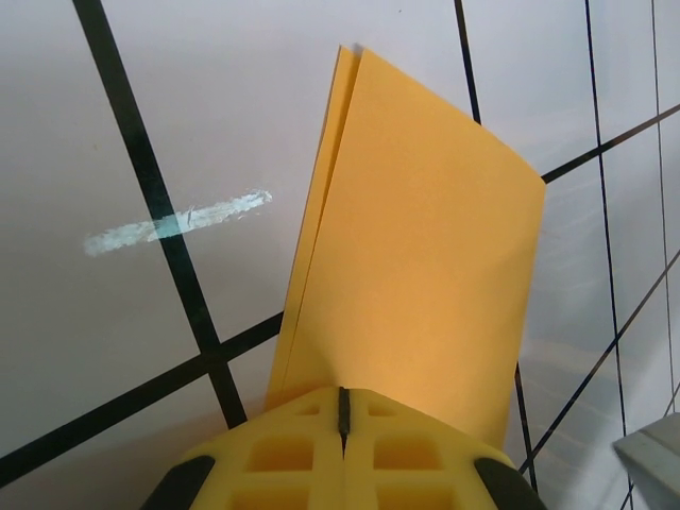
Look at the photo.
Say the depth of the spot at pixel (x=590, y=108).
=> I'd say 18.7cm.
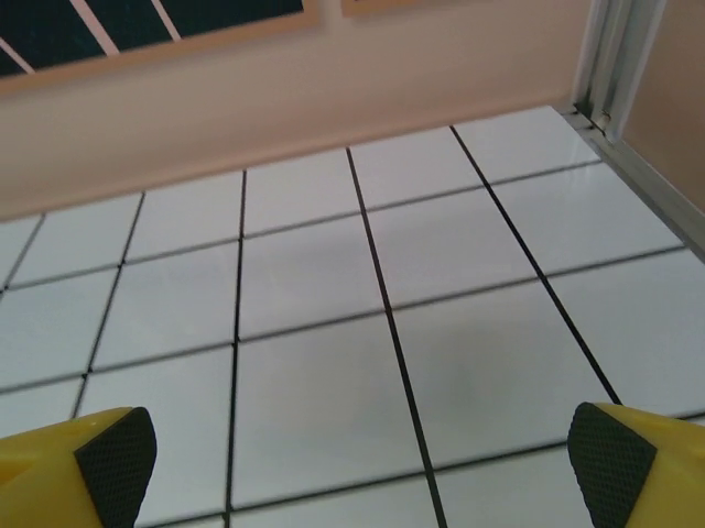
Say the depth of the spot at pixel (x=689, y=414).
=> I'd say 20.6cm.
